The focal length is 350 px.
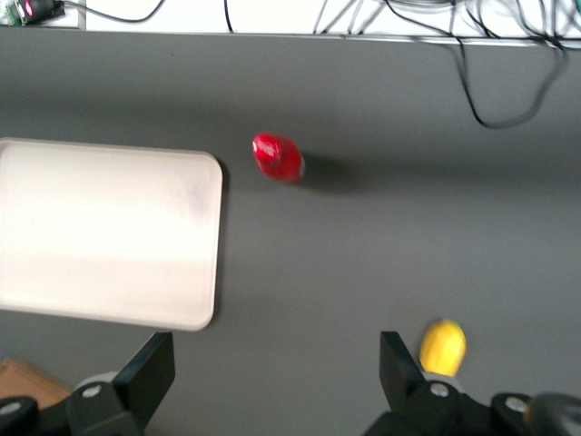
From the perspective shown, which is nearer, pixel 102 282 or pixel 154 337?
pixel 154 337

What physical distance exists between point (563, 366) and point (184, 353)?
0.572 meters

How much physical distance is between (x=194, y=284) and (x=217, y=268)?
1.76 inches

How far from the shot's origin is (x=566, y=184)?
0.500m

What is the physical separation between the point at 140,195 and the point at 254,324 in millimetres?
269

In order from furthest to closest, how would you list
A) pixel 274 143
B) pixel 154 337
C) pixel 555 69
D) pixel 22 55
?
pixel 22 55
pixel 555 69
pixel 274 143
pixel 154 337

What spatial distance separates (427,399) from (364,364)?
0.481 metres

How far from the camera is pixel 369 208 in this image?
521 millimetres

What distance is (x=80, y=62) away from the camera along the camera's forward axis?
1.781 ft

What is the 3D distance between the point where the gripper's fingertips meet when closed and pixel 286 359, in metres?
0.419

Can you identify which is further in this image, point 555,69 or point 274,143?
point 555,69

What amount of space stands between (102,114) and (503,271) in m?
0.656

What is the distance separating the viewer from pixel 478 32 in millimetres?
498

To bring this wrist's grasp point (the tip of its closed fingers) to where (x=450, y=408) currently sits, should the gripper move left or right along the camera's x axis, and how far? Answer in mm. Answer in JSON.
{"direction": "right", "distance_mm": 49}

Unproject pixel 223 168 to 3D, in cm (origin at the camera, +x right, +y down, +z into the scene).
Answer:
(-10.8, -7.6, 53.4)

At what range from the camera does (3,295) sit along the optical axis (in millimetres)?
570

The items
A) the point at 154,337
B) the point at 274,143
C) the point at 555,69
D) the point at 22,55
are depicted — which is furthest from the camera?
the point at 22,55

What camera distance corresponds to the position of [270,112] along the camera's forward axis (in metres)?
0.524

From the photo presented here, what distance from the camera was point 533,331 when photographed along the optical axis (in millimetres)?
512

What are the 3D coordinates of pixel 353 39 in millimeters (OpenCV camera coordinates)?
(86, -262, 509)

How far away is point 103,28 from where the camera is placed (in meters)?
0.543

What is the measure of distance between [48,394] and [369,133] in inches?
25.45

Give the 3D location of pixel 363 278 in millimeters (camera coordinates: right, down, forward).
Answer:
(104, 90, 526)

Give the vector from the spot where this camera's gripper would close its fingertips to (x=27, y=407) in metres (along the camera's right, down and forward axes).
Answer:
(-0.064, -0.001, -0.059)

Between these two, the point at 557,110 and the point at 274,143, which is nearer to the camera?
the point at 274,143

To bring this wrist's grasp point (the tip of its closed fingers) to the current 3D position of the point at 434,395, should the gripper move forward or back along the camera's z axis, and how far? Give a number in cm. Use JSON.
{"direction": "back", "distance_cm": 6.4}

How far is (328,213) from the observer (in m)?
0.526
